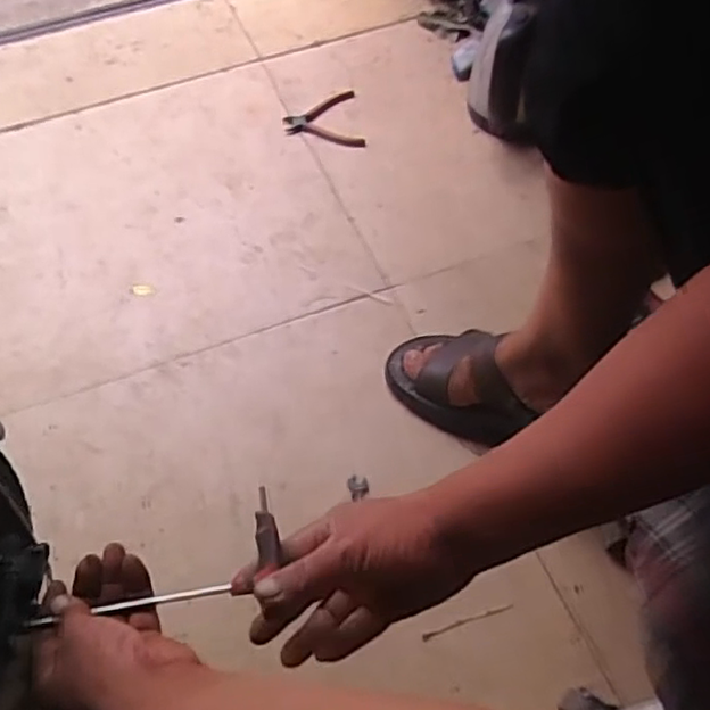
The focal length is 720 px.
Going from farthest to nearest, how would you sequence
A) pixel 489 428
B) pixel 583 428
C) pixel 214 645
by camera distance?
pixel 489 428
pixel 214 645
pixel 583 428

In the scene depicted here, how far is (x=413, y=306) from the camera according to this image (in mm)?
957

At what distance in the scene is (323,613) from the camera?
21.34 inches

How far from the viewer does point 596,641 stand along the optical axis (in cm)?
73.2

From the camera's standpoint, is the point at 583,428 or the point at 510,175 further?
the point at 510,175

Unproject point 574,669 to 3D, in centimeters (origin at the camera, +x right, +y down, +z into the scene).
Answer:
(20.1, 28.9, 72.0)

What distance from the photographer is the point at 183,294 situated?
38.01 inches

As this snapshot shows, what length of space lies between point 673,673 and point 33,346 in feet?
2.60

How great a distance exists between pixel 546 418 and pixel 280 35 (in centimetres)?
110.4

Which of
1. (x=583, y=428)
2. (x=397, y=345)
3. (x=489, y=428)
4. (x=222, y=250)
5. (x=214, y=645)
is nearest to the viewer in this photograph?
(x=583, y=428)

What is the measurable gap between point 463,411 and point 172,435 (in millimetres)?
343

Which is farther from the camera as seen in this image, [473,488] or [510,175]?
[510,175]

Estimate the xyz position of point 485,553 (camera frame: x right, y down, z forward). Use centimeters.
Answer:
(8.4, 12.8, 49.5)

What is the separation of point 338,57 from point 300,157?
0.28 m

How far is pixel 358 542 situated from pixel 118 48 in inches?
47.53

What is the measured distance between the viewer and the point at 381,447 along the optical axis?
0.85 metres

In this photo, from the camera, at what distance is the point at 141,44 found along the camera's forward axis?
4.370ft

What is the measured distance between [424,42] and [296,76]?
262 mm

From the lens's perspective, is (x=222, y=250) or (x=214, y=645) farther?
(x=222, y=250)

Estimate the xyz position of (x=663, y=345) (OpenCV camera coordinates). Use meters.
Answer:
(0.178, -0.008, 0.435)

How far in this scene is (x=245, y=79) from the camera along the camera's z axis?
4.170 ft

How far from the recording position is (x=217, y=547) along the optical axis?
2.569 ft

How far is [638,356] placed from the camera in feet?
1.46
